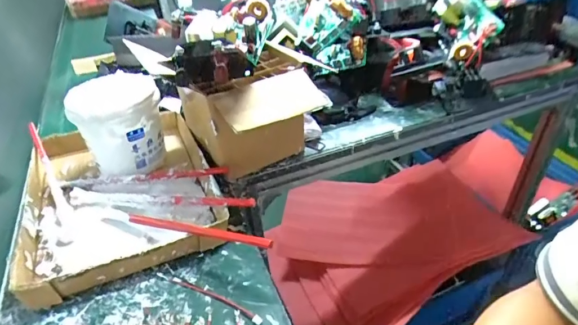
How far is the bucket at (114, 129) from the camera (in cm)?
59.2
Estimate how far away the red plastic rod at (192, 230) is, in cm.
44.9
